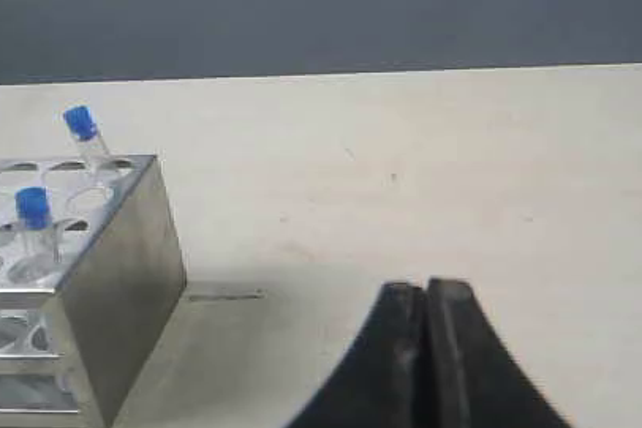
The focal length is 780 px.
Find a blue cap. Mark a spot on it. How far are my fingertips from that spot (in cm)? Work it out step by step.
Where the fingertips would meet: at (426, 336), depth ≈ 12.0 cm
Blue cap: at (32, 201), depth ≈ 33.7 cm
Forward = object depth − fingertip depth = 33.7 − 12.0 = 21.7 cm
Right of the fingertips ≈ -17.0 cm
Down from the fingertips ≈ -0.1 cm
Straight-line distance = √(forward² + right² + down²) = √(21.7² + (-17.0)² + (-0.1)²) = 27.6 cm
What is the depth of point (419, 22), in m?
0.951
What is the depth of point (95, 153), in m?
0.408
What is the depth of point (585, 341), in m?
0.395
